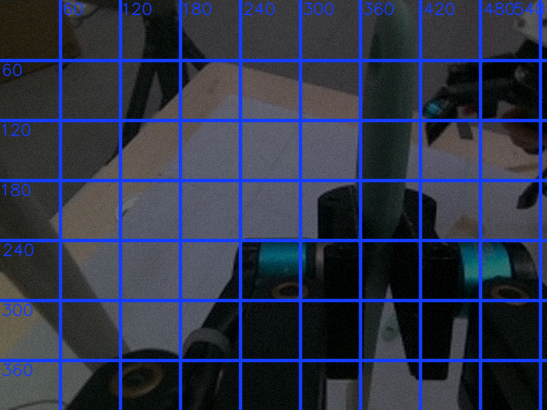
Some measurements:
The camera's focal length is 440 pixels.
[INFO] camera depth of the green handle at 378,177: 9.0cm
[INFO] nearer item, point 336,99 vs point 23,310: point 23,310
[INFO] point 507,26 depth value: 207.7cm
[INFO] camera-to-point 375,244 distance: 9.5cm
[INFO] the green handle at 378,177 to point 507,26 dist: 247.6cm
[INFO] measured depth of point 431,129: 36.2cm
